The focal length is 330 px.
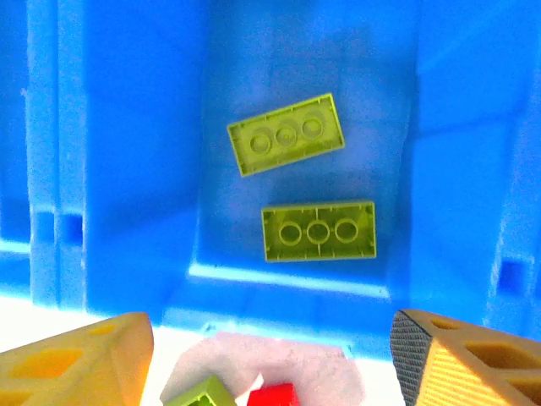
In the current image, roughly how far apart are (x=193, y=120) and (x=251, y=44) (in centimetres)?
5.9

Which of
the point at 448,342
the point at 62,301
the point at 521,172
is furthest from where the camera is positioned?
the point at 62,301

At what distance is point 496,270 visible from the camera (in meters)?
0.098

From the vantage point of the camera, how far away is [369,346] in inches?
6.45

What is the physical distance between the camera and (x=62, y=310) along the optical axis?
0.119 metres

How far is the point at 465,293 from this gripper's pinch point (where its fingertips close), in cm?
7.0

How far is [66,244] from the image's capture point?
116 millimetres

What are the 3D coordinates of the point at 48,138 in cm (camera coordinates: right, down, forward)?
(-7.4, -2.2, 11.1)

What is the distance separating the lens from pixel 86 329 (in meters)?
0.079

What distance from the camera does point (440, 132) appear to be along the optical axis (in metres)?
0.147

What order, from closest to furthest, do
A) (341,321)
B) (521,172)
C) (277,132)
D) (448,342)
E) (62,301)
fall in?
(448,342), (521,172), (62,301), (341,321), (277,132)

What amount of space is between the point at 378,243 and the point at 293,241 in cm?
5.5

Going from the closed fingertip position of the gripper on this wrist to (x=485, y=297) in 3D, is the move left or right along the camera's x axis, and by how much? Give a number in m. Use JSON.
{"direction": "right", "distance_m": 0.066}

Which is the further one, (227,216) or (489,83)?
(227,216)

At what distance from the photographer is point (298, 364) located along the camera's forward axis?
0.231 meters

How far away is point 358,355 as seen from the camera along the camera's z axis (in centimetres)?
16.6

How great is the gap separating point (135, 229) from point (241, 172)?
0.075 meters

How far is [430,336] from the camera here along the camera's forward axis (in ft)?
0.239

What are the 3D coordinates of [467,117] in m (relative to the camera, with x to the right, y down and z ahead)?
(0.075, -0.032, 0.124)

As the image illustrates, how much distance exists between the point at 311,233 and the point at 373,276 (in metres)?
0.053

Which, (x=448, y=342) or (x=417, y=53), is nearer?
(x=448, y=342)

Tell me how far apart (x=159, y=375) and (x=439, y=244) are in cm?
21.9

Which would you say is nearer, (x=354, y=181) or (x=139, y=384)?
(x=139, y=384)

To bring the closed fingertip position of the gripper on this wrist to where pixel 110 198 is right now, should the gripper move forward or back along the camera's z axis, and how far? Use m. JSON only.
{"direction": "forward", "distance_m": 0.034}

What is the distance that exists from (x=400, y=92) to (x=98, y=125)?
6.37 inches

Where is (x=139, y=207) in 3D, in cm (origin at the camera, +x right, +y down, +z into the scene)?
(-5.7, 0.2, 14.9)

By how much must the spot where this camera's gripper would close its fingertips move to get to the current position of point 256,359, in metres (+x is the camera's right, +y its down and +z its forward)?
(-0.009, 0.076, 0.142)
